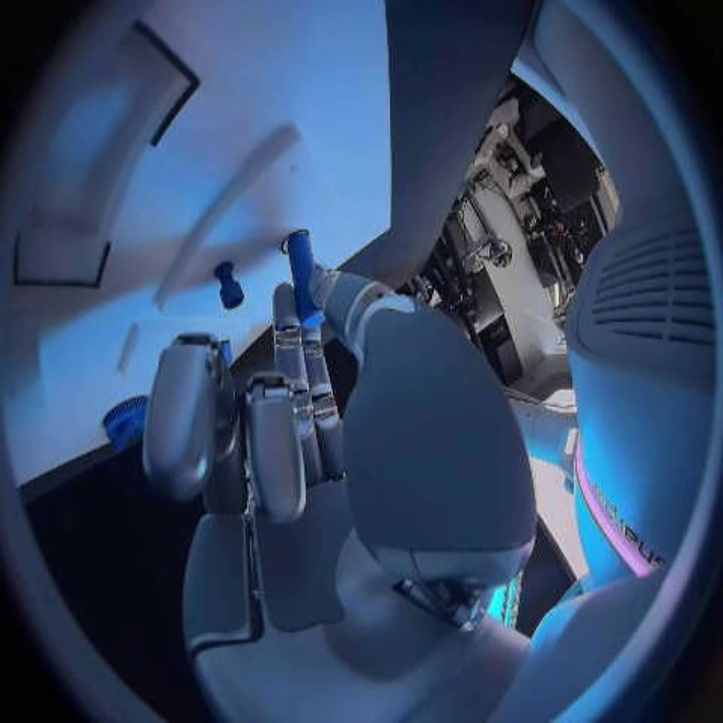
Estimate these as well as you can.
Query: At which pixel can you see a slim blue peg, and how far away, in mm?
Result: (302, 271), 120 millimeters
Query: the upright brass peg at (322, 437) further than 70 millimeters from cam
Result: I don't see the upright brass peg anywhere in the frame.
